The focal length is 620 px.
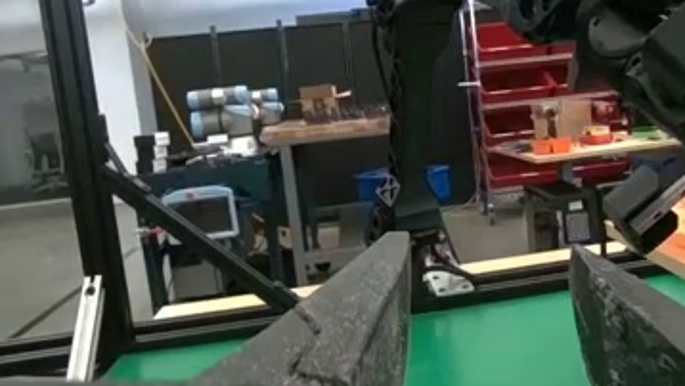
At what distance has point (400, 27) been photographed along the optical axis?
64.4cm

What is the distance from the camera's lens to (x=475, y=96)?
13.502 feet

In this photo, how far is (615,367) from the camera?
0.271 feet

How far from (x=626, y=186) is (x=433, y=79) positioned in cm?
38.2

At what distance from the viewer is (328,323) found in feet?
0.24

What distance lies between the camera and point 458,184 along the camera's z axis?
4.33 meters

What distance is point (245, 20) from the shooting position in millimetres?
5196

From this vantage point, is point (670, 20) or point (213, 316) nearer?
point (670, 20)

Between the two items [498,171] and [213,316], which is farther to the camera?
[498,171]

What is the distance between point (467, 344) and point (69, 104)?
522mm

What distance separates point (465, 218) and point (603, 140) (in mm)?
1333

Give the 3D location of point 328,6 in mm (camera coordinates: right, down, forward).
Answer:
(-109, -1576, 5174)

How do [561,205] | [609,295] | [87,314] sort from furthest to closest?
[561,205], [87,314], [609,295]

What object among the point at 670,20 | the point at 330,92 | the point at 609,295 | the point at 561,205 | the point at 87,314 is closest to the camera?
the point at 609,295

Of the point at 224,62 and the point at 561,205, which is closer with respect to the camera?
the point at 561,205

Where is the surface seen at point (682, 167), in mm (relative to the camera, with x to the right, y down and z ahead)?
(194, -14, 331)

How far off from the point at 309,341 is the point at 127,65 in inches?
213.46

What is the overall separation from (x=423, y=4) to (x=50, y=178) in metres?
5.11

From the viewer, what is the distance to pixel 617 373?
0.08 metres

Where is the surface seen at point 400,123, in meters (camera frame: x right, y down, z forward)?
(0.069, -0.081, 0.709)

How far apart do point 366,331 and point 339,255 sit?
3073mm

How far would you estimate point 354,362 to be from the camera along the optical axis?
0.07m

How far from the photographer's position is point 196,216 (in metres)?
2.67
